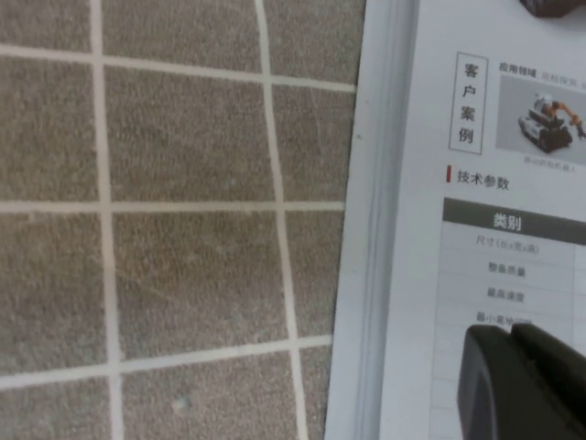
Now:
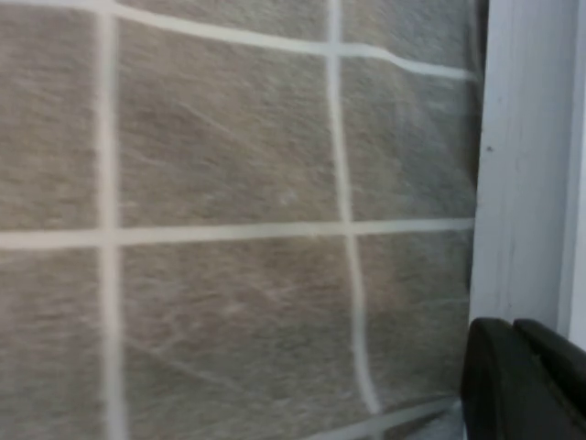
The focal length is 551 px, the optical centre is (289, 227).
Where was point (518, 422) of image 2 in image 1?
on the gripper
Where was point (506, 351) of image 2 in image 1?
on the gripper
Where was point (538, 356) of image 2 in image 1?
on the gripper
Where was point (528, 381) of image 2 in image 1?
on the gripper
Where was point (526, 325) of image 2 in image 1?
on the gripper
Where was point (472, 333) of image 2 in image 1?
on the gripper
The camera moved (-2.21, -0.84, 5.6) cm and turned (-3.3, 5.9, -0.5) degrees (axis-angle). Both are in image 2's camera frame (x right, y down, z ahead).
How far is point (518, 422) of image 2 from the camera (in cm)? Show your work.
Match in image 1: it moves with the camera, so can't triangulate
Depth by eye ≈ 7.6 cm
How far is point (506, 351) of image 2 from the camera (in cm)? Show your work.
Match in image 1: it moves with the camera, so can't triangulate
Depth by eye ≈ 9.7 cm
